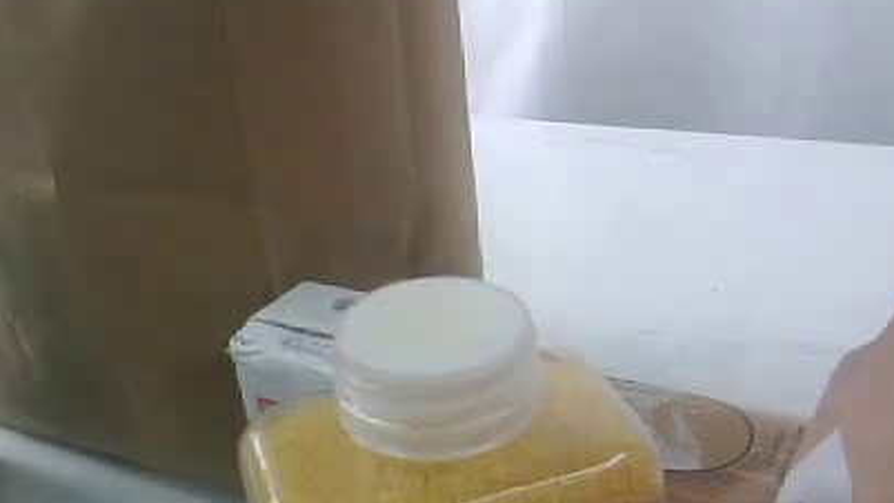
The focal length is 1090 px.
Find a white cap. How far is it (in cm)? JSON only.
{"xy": [439, 354], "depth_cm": 20.7}
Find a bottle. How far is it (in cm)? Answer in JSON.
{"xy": [472, 468], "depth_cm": 21.2}
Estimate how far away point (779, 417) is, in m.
0.409
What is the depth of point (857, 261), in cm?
55.7
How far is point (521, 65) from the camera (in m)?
0.816
